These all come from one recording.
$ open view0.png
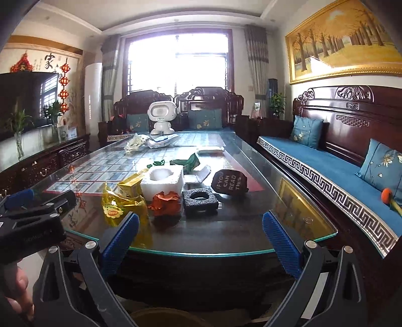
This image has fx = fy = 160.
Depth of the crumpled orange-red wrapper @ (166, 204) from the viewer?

Close to 28 cm.

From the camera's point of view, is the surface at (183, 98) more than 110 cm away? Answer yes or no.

Yes

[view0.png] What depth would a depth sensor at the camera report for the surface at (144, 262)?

It's roughly 21 cm from the lens.

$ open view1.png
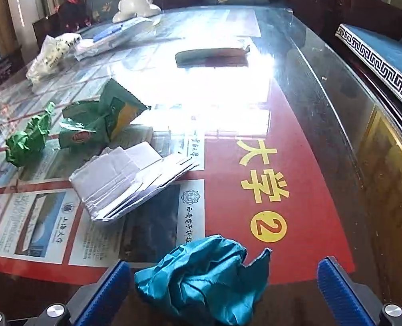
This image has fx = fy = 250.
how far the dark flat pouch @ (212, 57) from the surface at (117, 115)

About 23 cm.

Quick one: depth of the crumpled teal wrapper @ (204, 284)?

About 10 cm from the camera.

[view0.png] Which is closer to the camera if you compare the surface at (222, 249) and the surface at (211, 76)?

The surface at (222, 249).

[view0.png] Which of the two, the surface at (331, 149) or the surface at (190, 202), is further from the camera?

I'd go with the surface at (331, 149).

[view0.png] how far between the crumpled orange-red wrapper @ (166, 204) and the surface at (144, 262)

About 12 cm apart.

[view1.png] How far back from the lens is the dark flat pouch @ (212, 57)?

Looks like 39 cm.

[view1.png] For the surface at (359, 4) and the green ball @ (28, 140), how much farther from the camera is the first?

76 cm.

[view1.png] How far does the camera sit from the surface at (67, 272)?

It's about 14 cm away.

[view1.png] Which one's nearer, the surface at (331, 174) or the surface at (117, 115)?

The surface at (331, 174) sits closer.

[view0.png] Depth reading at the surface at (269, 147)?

Around 138 cm.

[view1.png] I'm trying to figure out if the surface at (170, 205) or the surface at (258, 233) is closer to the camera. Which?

The nearer one is the surface at (258, 233).

